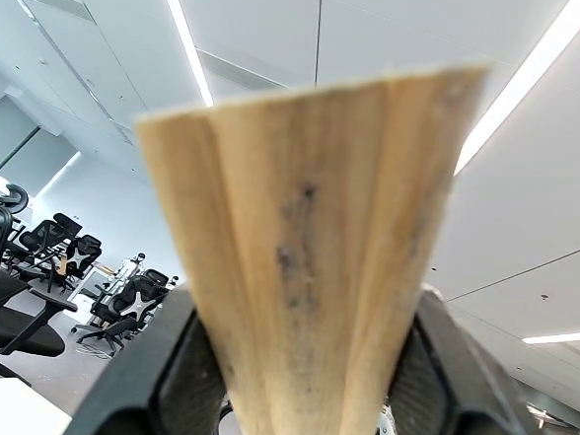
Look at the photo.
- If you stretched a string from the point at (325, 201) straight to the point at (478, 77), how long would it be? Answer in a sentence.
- The distance of the point at (325, 201) from the point at (478, 77) is about 2.9 cm.
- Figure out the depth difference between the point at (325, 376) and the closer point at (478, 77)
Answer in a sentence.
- How much farther the point at (325, 376) is than the point at (478, 77) from the camera: 2.0 cm.
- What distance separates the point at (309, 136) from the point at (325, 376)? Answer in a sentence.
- The actual distance between the point at (309, 136) and the point at (325, 376) is close to 5.3 cm.
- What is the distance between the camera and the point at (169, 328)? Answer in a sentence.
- Relative to the camera, the point at (169, 328) sits at a depth of 6.1 cm.
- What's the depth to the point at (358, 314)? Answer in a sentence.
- Along the camera's viewing axis, the point at (358, 314) is 5.9 cm out.
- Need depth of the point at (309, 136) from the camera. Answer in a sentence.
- The estimated depth of the point at (309, 136) from the camera is 4.8 cm.
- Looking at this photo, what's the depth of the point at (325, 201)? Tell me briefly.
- The depth of the point at (325, 201) is 5.2 cm.
